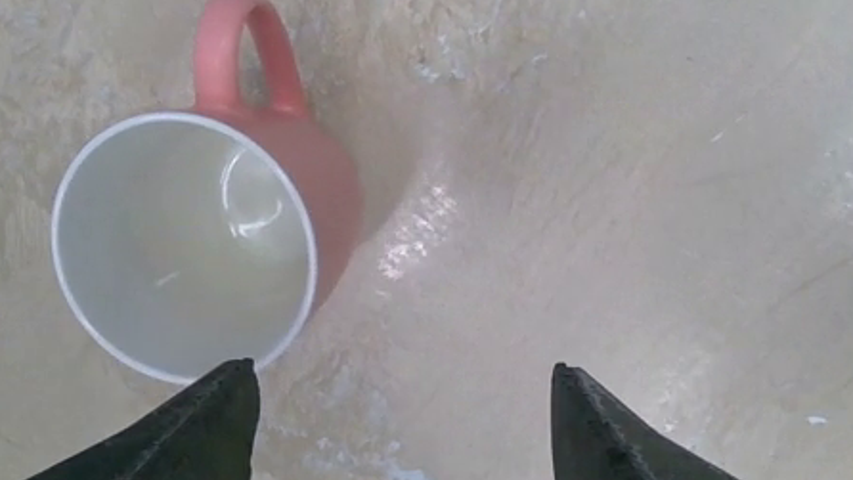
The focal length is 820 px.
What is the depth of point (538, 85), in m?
0.315
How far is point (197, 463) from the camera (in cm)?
10.9
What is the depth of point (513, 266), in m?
0.333
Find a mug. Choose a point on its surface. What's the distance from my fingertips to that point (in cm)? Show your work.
Where the fingertips would meet: at (402, 383), depth ≈ 14.8 cm
Mug: at (205, 211), depth ≈ 33.9 cm
Ahead = object depth − fingertip depth = 33.9 − 14.8 = 19.1 cm
Right of the fingertips ≈ -9.2 cm
Down from the fingertips ≈ -3.9 cm
Total distance = √(ahead² + right² + down²) = √(19.1² + (-9.2)² + (-3.9)²) = 21.6 cm
